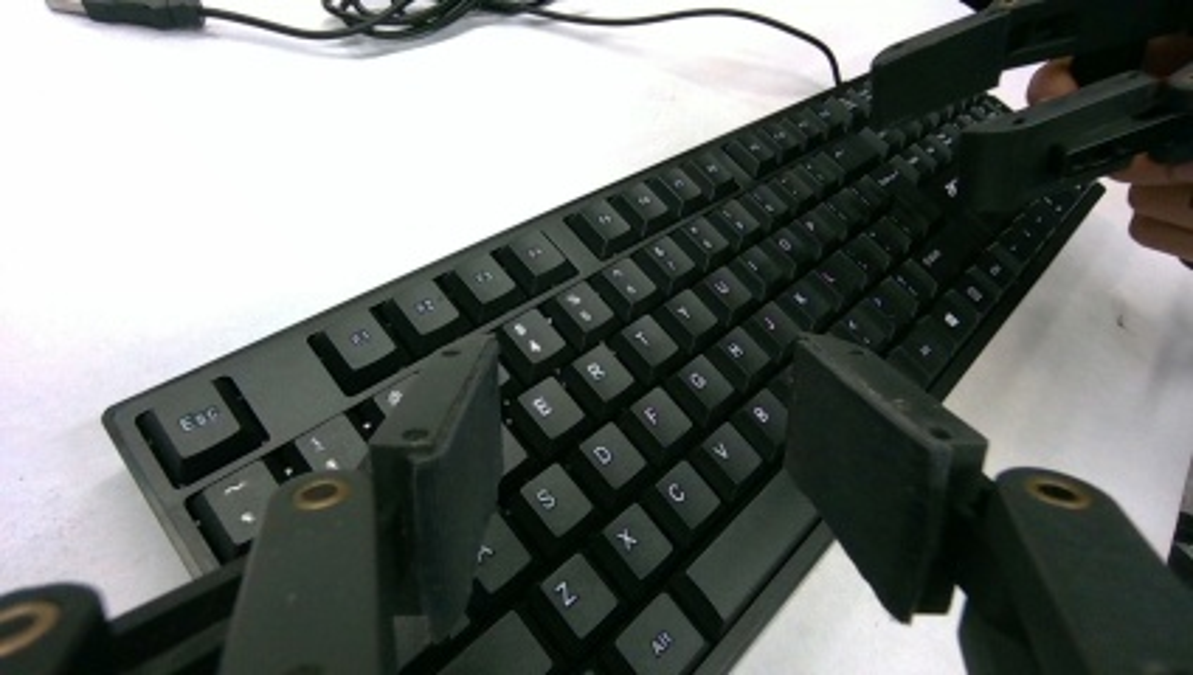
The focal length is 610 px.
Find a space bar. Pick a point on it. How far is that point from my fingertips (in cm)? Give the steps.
Where the fingertips would meet: pixel (648, 378), depth ≈ 11.4 cm
Space bar: pixel (730, 569), depth ≈ 14.8 cm
Forward = object depth - fingertip depth = 14.8 - 11.4 = 3.4 cm
Right of the fingertips ≈ 2.3 cm
Down from the fingertips ≈ 4.9 cm
Straight-line distance = sqrt(forward^2 + right^2 + down^2) = sqrt(3.4^2 + 2.3^2 + 4.9^2) = 6.4 cm
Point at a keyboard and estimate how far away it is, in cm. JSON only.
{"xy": [797, 229], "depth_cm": 22.4}
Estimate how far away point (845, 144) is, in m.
0.266
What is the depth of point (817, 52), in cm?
35.9
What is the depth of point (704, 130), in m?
0.281
